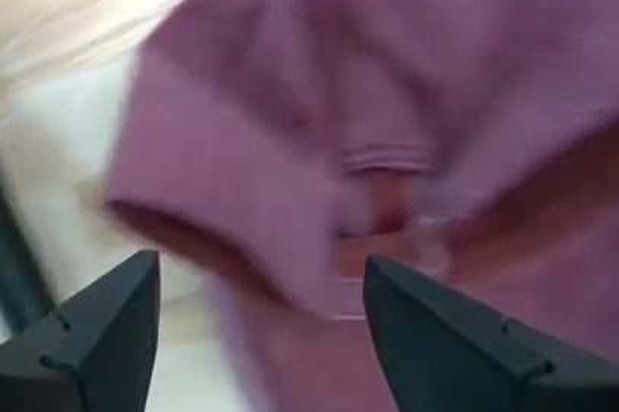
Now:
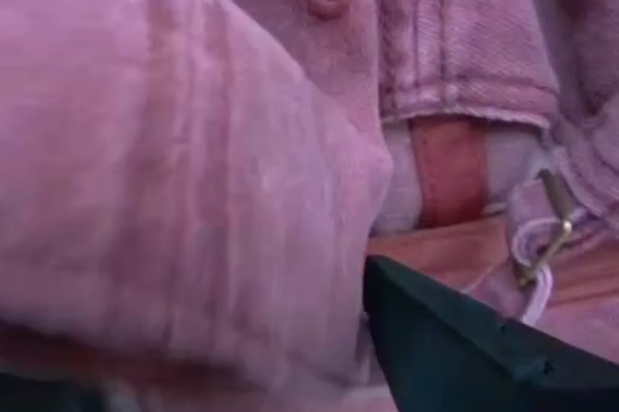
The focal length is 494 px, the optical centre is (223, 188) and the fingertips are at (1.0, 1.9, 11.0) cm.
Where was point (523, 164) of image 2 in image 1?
[419, 193]
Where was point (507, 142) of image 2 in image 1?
[409, 183]
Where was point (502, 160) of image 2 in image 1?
[408, 193]
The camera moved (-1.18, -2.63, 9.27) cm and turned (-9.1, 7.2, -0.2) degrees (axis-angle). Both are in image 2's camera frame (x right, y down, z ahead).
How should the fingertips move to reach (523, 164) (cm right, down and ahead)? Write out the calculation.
Same point in image 1: (419, 193)
Lens distortion: small
With the camera's turn undone = (419, 193) rotated by (9.1, -7.2, 0.2) degrees = (352, 116)
Parallax in x = 352 - 523 = -171 px
Pixels from centre = 352 - 223 = 129 px
Depth = (focal length · move right - pixels from centre · move ahead) / parallax = (494 · (-1.18) - 129 · 9.27) / (-171) = (-582.92 - 1195.83) / (-171) = -1778.75 / (-171) = 10.4 cm
Right of the camera = (x - centre x) · depth / focal length = (523 - 223) · 10.4 / 494 = 6.3 cm
Down from the camera = (y - centre y) · depth / focal length = (164 - 188) · 10.4 / 494 = -0.5 cm
Offset = (right, down, depth) - fingertips = (6.3, -0.5, 10.4) - (1.0, 1.9, 11.0) = (5.3, -2.4, -0.6) cm
Would the fingertips close on that exact spot? no
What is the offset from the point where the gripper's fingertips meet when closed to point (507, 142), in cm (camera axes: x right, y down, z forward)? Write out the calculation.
Same point in image 1: (409, 183)
Lens distortion: small
With the camera's turn undone = (409, 183) rotated by (9.1, -7.2, 0.2) degrees = (343, 106)
Parallax in x = 343 - 507 = -164 px
Pixels from centre = 343 - 223 = 120 px
Depth = (focal length · move right - pixels from centre · move ahead) / parallax = (494 · (-1.18) - 120 · 9.27) / (-164) = (-582.92 - 1112.4) / (-164) = -1695.32 / (-164) = 10.3 cm
Right of the camera = (x - centre x) · depth / focal length = (507 - 223) · 10.3 / 494 = 5.9 cm
Down from the camera = (y - centre y) · depth / focal length = (142 - 188) · 10.3 / 494 = -1.0 cm
Offset = (right, down, depth) - fingertips = (5.9, -1.0, 10.3) - (1.0, 1.9, 11.0) = (4.9, -2.9, -0.7) cm
Would the fingertips close on that exact spot? no
